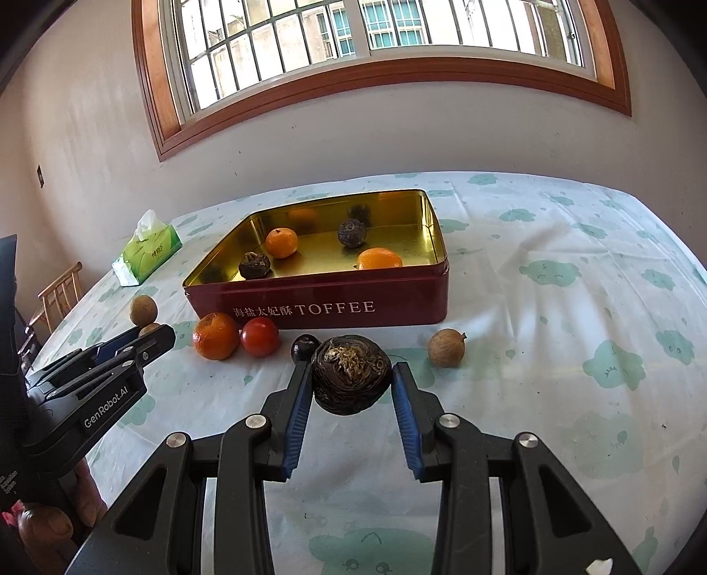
delta depth the spot at pixel (416, 178) vs the lone tan fruit at pixel (446, 348)? A rough figure will do. Approx. 0.34 m
How far off is the spot at pixel (404, 96) from whoever took this picture? A rough figure will do. Approx. 0.51 m
Depth estimate for the spot at pixel (351, 99), please. A rough figure will do. Approx. 0.55 m
Compare the spot at pixel (501, 99) with the spot at pixel (267, 257): which one is closer to the camera? The spot at pixel (267, 257)
